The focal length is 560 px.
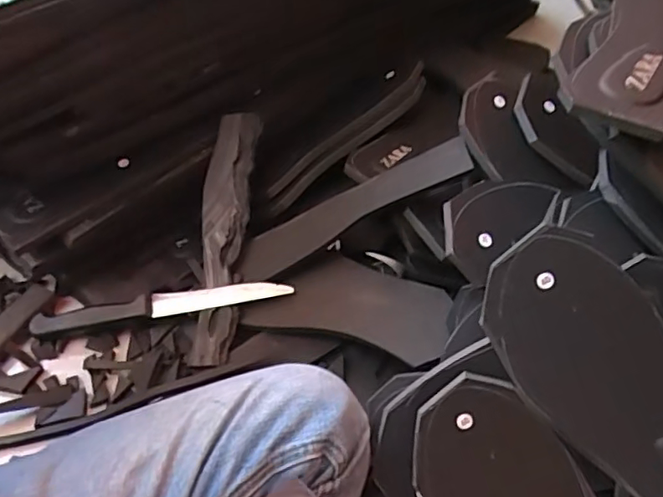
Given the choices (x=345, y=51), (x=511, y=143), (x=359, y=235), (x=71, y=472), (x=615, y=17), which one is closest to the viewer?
(x=71, y=472)

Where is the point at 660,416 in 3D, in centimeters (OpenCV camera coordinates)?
(21.6, 11.0, 36.6)

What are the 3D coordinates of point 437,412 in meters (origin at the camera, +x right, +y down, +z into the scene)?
(0.074, 0.115, 0.389)

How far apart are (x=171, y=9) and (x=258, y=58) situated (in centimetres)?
11.7

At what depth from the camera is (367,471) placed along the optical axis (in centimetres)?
41.3

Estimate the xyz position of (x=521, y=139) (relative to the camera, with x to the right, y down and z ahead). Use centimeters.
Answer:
(17.2, -9.9, 50.6)

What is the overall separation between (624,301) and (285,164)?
364 mm

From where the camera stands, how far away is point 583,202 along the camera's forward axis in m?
0.408

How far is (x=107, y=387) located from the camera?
529 mm

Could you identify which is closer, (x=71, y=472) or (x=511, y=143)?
(x=71, y=472)

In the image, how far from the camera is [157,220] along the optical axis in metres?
0.626

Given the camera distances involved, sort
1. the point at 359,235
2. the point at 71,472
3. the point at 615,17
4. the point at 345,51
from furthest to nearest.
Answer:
1. the point at 345,51
2. the point at 359,235
3. the point at 615,17
4. the point at 71,472

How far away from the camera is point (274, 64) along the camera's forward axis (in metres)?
0.607

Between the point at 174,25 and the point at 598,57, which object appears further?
the point at 174,25

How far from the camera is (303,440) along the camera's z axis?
36.9 cm

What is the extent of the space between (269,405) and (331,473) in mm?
63

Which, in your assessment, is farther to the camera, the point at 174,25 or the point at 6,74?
the point at 174,25

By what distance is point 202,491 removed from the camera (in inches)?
13.86

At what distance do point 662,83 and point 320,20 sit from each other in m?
0.366

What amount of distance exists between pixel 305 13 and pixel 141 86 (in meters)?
0.191

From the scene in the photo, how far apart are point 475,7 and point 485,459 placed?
2.031 ft

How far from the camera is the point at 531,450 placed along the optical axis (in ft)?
1.269

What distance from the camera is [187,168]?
1.902 ft
